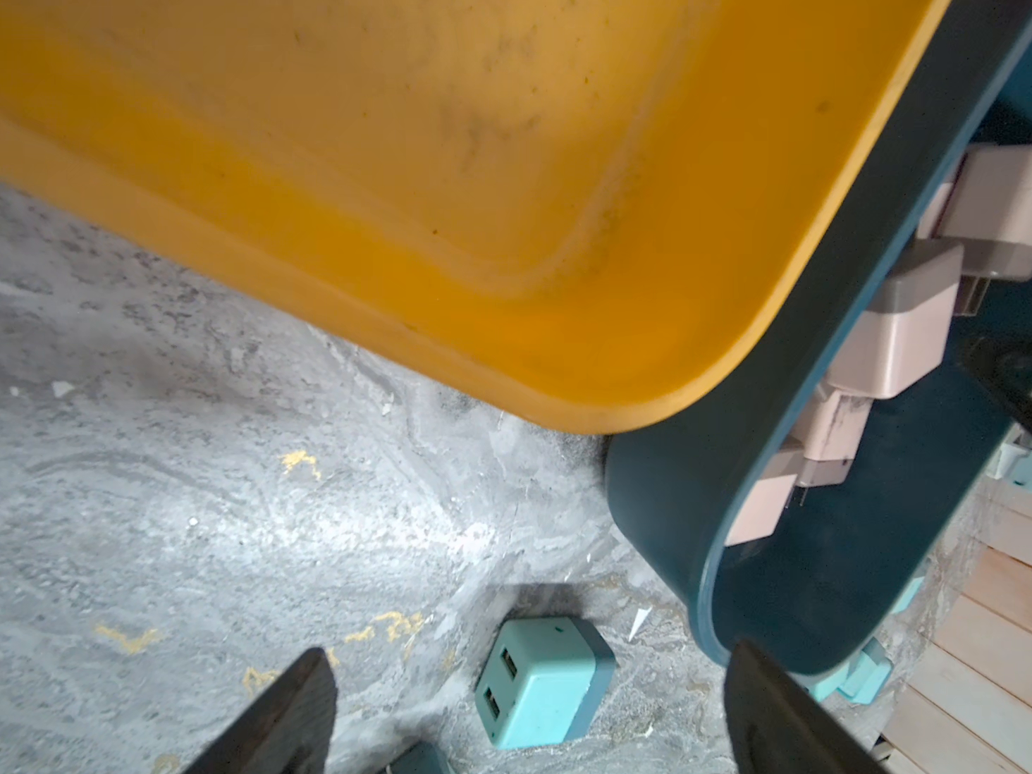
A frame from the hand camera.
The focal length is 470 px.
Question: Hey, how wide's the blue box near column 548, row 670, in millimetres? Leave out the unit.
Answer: 54

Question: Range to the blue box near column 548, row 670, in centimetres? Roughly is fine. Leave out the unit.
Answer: 18

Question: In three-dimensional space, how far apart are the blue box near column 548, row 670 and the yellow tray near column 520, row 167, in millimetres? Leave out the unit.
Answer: 165

